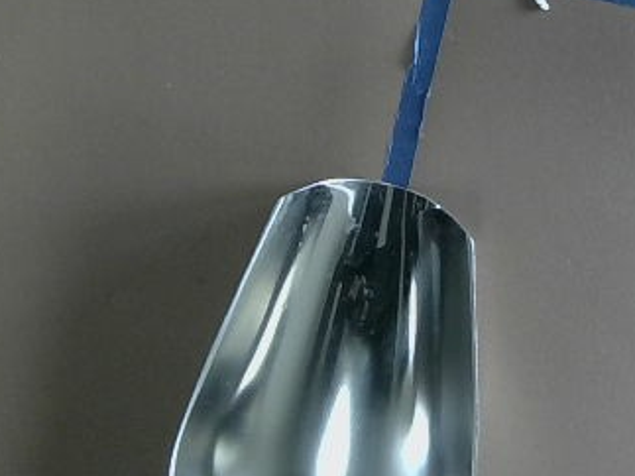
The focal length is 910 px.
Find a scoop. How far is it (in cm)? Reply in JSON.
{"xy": [323, 461], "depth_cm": 30.6}
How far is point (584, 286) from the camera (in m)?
0.334
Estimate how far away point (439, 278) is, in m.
0.324
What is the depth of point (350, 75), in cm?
33.5
